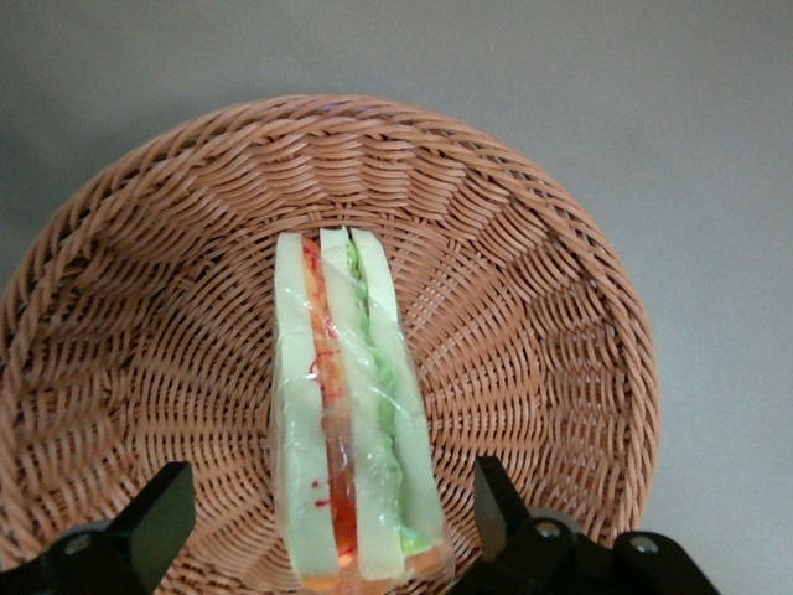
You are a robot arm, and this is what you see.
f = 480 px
> Can you confirm the basket near (521, 322) lies to the right of the end effector? Answer yes or no.
Yes
> Under 3 centimeters from my fingertips to the wrapped sandwich near (350, 423)? Answer yes or no.
Yes
> In this wrist-cam shot, should you move up or down to point straight at the basket near (521, 322)?
Up
> how far forward must the claw go to be level with the basket near (521, 322)
No need to be exact.
9 centimeters
